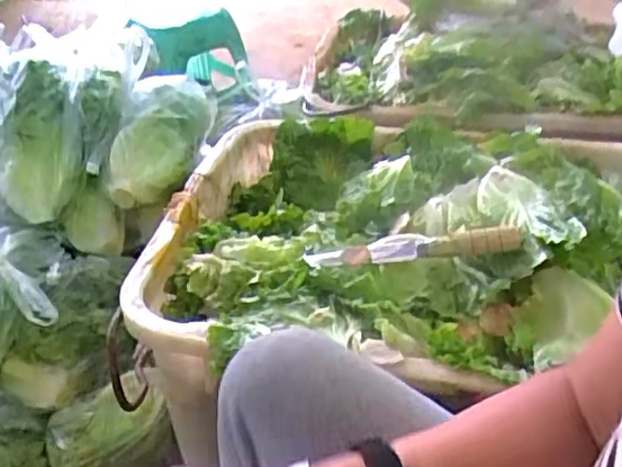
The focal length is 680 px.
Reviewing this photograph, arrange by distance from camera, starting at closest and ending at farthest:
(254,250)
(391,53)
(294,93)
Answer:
(254,250) → (391,53) → (294,93)

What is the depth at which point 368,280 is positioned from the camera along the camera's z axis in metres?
0.644

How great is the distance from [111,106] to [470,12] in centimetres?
60.7

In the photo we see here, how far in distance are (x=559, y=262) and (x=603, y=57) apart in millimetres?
718

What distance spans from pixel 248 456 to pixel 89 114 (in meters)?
0.593

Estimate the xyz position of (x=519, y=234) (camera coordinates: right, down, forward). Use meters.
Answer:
(0.194, 0.001, 0.645)

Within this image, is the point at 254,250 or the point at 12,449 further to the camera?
the point at 12,449

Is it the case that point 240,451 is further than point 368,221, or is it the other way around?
point 368,221

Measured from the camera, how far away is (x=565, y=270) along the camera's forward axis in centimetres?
62.9

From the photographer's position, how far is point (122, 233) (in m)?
0.898

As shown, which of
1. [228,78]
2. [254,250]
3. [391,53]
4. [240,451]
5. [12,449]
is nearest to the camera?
[240,451]

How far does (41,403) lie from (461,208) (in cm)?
55.8

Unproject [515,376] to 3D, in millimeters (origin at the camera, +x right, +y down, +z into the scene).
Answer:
(169, 118, 569)

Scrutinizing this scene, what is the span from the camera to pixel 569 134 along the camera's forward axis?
91.2 cm

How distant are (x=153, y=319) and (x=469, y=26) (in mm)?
751

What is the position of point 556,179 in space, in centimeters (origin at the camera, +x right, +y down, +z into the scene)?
(24.7, -5.4, 70.1)

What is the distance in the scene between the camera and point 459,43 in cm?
107.1

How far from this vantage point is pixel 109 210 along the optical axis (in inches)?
34.38

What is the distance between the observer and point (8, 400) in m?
0.828

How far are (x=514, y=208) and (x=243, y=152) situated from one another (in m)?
0.401

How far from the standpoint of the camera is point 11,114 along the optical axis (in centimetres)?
87.8

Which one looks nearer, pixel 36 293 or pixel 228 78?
pixel 36 293

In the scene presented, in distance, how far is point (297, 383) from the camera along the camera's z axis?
500mm
